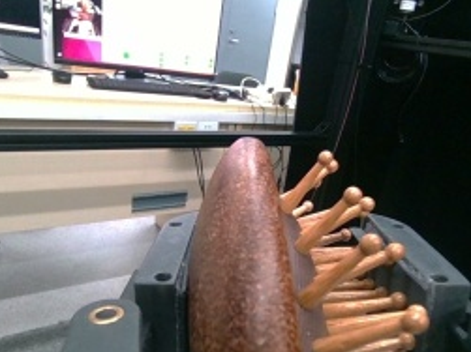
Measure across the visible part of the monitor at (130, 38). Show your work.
Physical span ≈ 61.6 cm
Edges: (53, 38), (218, 38)
Apparent span = 218 - 53 = 165 px
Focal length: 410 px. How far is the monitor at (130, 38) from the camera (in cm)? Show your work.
Distance = focal length * physical span / apparent span = 410 * 61.6 / 165 = 153.1 cm
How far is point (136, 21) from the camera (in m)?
1.478
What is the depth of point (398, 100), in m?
1.319
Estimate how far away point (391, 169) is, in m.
1.423
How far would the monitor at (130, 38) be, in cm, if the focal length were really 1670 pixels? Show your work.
Distance = focal length * physical span / apparent span = 1670 * 61.6 / 165 = 623.5 cm
